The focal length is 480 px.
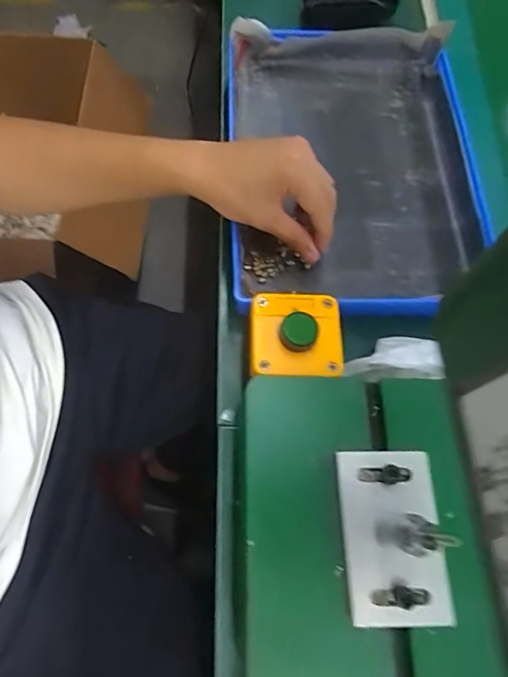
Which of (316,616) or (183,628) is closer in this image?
(316,616)

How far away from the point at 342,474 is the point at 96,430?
0.35m

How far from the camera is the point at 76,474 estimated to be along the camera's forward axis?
1.835 ft

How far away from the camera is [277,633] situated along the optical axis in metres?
0.30

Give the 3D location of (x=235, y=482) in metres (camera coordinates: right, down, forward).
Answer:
(-0.015, 0.112, 0.387)

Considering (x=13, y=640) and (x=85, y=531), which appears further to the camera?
(x=85, y=531)

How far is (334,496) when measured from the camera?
0.33 meters

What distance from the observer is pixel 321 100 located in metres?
0.52

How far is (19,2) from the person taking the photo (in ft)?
4.87

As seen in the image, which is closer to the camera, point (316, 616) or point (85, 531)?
point (316, 616)

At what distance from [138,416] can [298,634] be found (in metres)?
0.34

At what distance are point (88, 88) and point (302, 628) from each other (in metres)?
1.19

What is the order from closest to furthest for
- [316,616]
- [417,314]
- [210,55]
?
[316,616] < [417,314] < [210,55]

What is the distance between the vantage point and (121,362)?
2.008 feet

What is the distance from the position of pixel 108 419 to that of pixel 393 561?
380 mm

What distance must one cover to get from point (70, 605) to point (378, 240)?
473mm

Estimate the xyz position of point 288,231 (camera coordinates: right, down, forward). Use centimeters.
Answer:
(2.9, -9.0, 40.2)

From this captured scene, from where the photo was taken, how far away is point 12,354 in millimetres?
472

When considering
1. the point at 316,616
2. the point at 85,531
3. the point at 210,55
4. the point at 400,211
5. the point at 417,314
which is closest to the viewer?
the point at 316,616

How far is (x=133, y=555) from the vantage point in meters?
0.53

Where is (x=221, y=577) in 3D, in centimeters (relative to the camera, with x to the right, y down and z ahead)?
(-2.5, 17.7, 36.9)

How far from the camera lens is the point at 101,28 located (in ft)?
5.08

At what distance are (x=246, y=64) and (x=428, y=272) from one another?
0.29 meters
